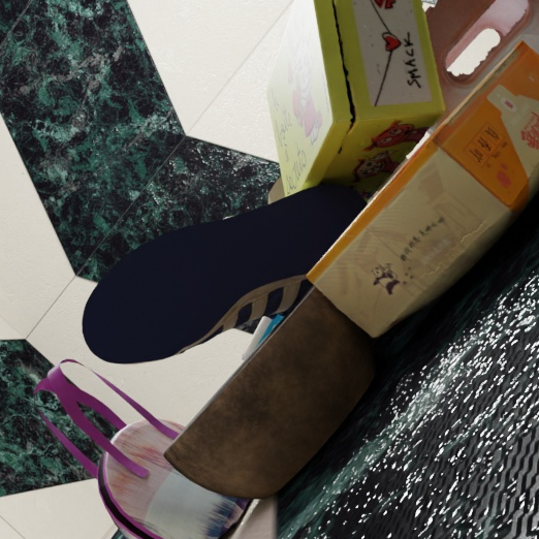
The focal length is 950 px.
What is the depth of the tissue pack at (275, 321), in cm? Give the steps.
Edge pixels: (357, 192), (242, 357)
Physical span ≈ 18.5 cm
Span in the image = √((357 - 242)² + (357 - 192)²) = 201 px
Distance = focal length × physical span / span in the image = 950 × 18.5 / 201 = 87.4 cm
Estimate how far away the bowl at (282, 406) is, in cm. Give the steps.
Edge pixels: (354, 324), (205, 488)
Physical span ≈ 15.2 cm
Span in the image = √((354 - 205)² + (488 - 324)²) = 222 px
Distance = focal length × physical span / span in the image = 950 × 15.2 / 222 = 65.0 cm
